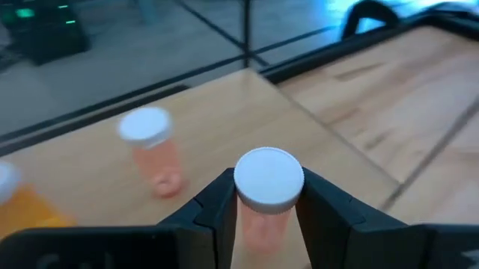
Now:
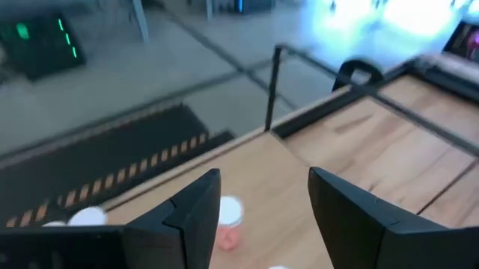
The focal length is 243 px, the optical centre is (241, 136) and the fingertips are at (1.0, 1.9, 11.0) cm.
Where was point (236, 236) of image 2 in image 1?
[178, 177]
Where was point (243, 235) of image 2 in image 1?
[190, 175]
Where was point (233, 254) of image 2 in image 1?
[172, 200]
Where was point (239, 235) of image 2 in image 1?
[183, 175]
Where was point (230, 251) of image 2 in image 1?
[168, 197]
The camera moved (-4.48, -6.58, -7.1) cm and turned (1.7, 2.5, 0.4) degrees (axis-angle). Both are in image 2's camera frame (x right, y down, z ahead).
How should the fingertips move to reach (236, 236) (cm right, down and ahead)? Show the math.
In image 1: (178, 177)
Lens distortion: small
Without the rotation = (178, 177) rotated by (-1.7, -2.5, -0.4) degrees = (166, 185)
Shift in x = 166 - 236 = -70 px
Pixels from centre = 166 - 241 = -75 px
Depth = (focal length × move right - pixels from centre × move ahead) / shift = (243 × (-4.48) - (-75) × (-7.1)) / (-70) = (-1088.64 - 532.5) / (-70) = -1621.14 / (-70) = 23.2 cm
Right of the camera = (x - centre x) × depth / focal length = (236 - 241) × 23.2 / 243 = -0.5 cm
Down from the camera = (y - centre y) × depth / focal length = (236 - 136) × 23.2 / 243 = 9.5 cm
Offset = (right, down, depth) - fingertips = (-0.5, 9.5, 23.2) - (1.0, 1.9, 11.0) = (-1.5, 7.6, 12.2) cm
Between the fingers? no
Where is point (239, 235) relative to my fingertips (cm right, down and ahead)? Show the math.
In image 1: (183, 175)
Lens distortion: small
Without the rotation = (183, 175) rotated by (-1.7, -2.5, -0.4) degrees = (172, 183)
Shift in x = 172 - 239 = -67 px
Pixels from centre = 172 - 241 = -69 px
Depth = (focal length × move right - pixels from centre × move ahead) / shift = (243 × (-4.48) - (-69) × (-7.1)) / (-67) = (-1088.64 - 489.9) / (-67) = -1578.54 / (-67) = 23.6 cm
Right of the camera = (x - centre x) × depth / focal length = (239 - 241) × 23.6 / 243 = -0.2 cm
Down from the camera = (y - centre y) × depth / focal length = (235 - 136) × 23.6 / 243 = 9.6 cm
Offset = (right, down, depth) - fingertips = (-0.2, 9.6, 23.6) - (1.0, 1.9, 11.0) = (-1.2, 7.7, 12.6) cm
Between the fingers? no
